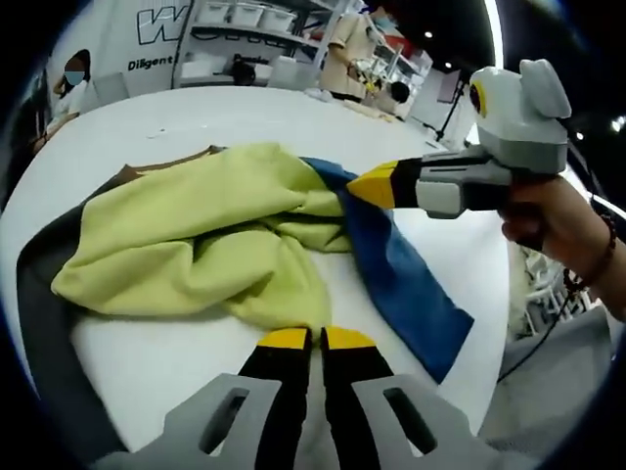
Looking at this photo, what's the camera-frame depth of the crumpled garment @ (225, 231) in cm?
The crumpled garment @ (225, 231) is at a depth of 13.7 cm.
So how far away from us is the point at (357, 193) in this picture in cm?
Judging by eye, the point at (357, 193) is 16.2 cm from the camera.
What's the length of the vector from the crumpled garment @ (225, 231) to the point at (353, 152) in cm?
The distance from the crumpled garment @ (225, 231) to the point at (353, 152) is 33.5 cm.
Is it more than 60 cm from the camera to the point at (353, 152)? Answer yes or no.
No
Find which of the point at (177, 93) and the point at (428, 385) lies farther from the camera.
Of the point at (177, 93) and the point at (428, 385), the more distant from the viewpoint is the point at (177, 93).
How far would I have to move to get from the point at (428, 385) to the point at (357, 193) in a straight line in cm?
The vector from the point at (428, 385) to the point at (357, 193) has a length of 16.7 cm.
